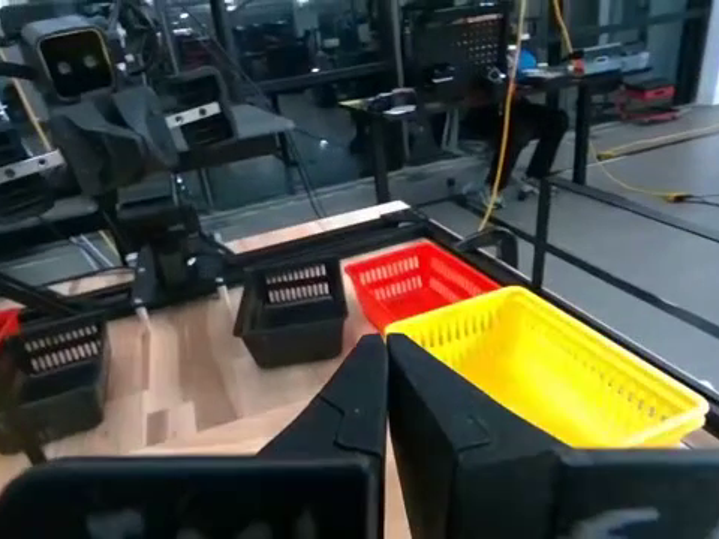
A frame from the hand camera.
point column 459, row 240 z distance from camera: 26.8in
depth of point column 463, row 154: 140.4in
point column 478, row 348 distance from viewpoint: 14.9in
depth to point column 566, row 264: 98.9in
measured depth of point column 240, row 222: 132.0in
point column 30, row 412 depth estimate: 15.9in
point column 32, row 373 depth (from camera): 20.5in
